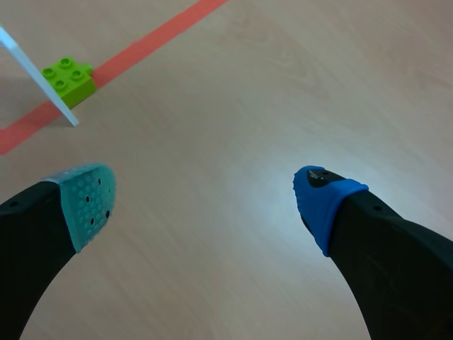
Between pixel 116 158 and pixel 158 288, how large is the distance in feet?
0.37

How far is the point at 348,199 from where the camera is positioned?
91 mm

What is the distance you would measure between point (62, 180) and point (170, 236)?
0.453 feet

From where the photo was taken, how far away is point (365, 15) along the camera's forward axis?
0.31 m

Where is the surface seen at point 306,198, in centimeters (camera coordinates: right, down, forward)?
(3.0, 1.2, 11.0)

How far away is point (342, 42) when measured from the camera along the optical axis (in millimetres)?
293

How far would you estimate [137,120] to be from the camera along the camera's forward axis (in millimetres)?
250

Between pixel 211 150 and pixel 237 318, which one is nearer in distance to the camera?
pixel 237 318

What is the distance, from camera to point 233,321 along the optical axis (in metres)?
0.21

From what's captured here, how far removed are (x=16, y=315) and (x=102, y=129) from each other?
0.19m

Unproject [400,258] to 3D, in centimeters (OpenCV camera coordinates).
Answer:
(4.2, 2.2, 6.8)

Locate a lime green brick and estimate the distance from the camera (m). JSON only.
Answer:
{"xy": [69, 80], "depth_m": 0.235}

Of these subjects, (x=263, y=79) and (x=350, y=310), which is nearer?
(x=350, y=310)

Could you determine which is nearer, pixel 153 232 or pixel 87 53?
pixel 153 232

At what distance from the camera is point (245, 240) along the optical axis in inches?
9.01

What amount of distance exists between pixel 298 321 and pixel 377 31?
30.5 centimetres

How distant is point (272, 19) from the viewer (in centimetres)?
29.3

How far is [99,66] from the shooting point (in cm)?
26.1
